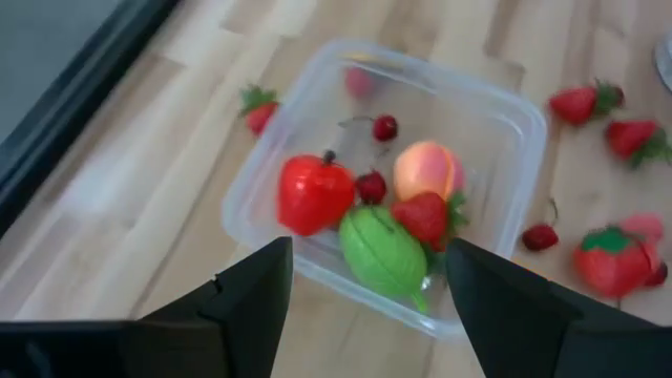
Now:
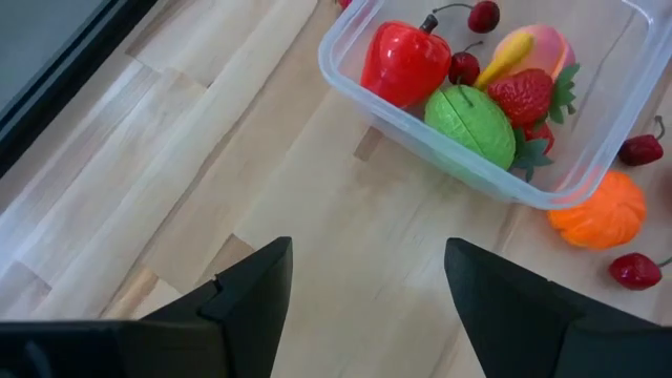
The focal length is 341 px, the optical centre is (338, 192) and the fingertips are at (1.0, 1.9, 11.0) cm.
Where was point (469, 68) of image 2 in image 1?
[375, 189]
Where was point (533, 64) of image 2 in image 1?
[427, 186]
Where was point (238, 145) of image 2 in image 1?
[165, 285]
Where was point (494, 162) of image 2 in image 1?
[402, 300]
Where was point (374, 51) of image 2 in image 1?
[283, 187]
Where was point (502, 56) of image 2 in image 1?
[399, 178]
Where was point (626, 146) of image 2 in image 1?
[526, 236]
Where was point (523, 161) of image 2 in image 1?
[436, 267]
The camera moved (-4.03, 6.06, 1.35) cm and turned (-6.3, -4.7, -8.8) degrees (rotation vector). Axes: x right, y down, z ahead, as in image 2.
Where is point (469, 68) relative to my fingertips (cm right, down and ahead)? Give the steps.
Match in image 1: (375, 189)
Lens distortion: small
Without the rotation = (375, 189) rotated by (6.3, 4.7, 8.8) degrees = (407, 159)
Shift in y = 159 - 68 = 91 px
Pixels from centre = 159 - 192 = -33 px
Depth = (focal length * move down - pixels from centre * move ahead) / shift = (341 * 6.06 - (-33) * 1.35) / 91 = (2066.46 - (-44.55)) / 91 = 2111.01 / 91 = 23.2 cm
Right of the camera = (x - centre x) * depth / focal length = (469 - 338) * 23.2 / 341 = 8.9 cm
Down from the camera = (y - centre y) * depth / focal length = (68 - 192) * 23.2 / 341 = -8.4 cm
Offset = (right, down, depth) - fingertips = (8.9, -8.4, 23.2) - (1.0, 1.9, 11.0) = (7.9, -10.3, 12.2) cm
Between the fingers? no
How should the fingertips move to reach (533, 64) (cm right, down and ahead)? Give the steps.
Match in image 1: (427, 186)
Lens distortion: small
Without the rotation = (427, 186) rotated by (6.3, 4.7, 8.8) degrees = (461, 164)
Shift in y = 164 - 64 = 100 px
Pixels from centre = 164 - 192 = -28 px
Depth = (focal length * move down - pixels from centre * move ahead) / shift = (341 * 6.06 - (-28) * 1.35) / 100 = (2066.46 - (-37.8)) / 100 = 2104.26 / 100 = 21.0 cm
Right of the camera ≈ 12.1 cm
Down from the camera ≈ -8.0 cm
Offset = (right, down, depth) - fingertips = (12.1, -8.0, 21.0) - (1.0, 1.9, 11.0) = (11.1, -9.9, 10.0) cm
Between the fingers? no
